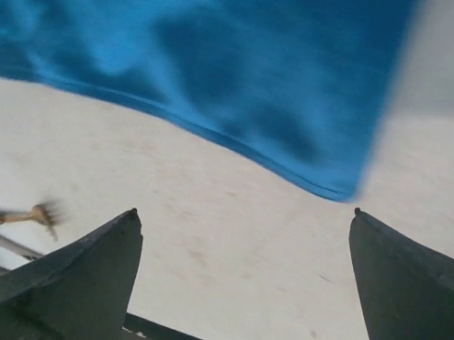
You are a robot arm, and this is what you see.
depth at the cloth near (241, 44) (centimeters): 18.1
